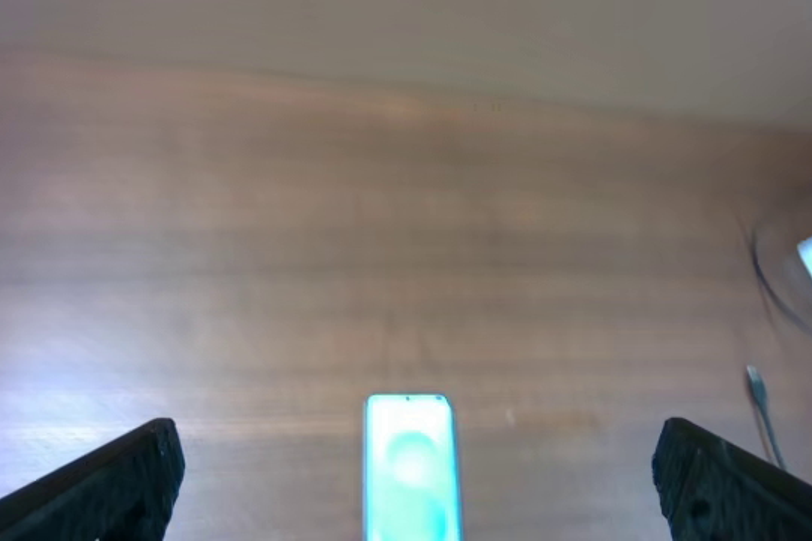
In the gripper's frame of reference, is the phone up or down from the jaws' axis, and how much? [cm]
down: 24.2 cm
L/R offset to the phone from the tips? [cm]
left: 0.7 cm
If we only count the gripper's forward direction, how far is the phone from the fingertips? [cm]
about 18.5 cm
